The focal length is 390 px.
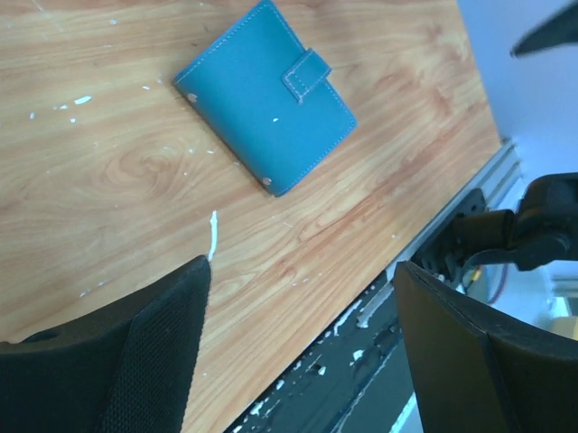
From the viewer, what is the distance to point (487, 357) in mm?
75

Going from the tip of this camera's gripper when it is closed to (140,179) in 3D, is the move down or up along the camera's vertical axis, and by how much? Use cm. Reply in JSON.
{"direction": "up", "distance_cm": 4.1}

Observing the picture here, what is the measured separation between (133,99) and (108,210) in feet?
0.225

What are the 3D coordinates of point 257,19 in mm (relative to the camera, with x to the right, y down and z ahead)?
(-19, -123, 244)

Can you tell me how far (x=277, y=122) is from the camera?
0.262 metres

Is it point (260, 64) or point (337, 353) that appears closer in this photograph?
point (260, 64)

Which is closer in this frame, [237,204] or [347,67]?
[237,204]

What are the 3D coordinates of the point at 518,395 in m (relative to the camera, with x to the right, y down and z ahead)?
(0.039, 0.031, 0.064)

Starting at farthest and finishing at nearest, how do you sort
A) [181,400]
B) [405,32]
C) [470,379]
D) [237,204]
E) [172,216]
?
[405,32] > [237,204] > [172,216] > [181,400] > [470,379]

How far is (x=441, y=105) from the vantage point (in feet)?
1.640

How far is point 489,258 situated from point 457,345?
38.3 centimetres

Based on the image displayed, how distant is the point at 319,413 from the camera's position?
11.55 inches

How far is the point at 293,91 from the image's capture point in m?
0.260

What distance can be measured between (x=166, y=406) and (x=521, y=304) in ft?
2.079

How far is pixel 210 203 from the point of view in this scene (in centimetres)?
26.0

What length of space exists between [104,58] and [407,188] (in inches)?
12.18

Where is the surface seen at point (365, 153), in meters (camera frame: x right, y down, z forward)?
(0.075, -0.061, 0.378)

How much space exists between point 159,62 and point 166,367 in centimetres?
20.6

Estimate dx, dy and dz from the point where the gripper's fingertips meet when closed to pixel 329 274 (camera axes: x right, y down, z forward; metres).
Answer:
(0.028, 0.028, 0.173)

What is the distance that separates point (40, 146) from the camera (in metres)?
0.201

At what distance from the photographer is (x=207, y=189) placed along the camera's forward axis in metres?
0.259

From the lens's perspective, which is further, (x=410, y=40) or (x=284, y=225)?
(x=410, y=40)

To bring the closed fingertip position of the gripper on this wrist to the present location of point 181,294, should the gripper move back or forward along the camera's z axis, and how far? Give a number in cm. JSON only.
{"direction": "back", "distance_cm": 3.2}

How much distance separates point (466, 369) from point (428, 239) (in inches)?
14.33

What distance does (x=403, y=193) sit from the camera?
0.413 m

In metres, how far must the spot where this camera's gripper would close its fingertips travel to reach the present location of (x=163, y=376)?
0.064

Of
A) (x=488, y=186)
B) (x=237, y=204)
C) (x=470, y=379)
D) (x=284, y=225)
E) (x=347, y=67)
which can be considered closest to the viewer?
(x=470, y=379)
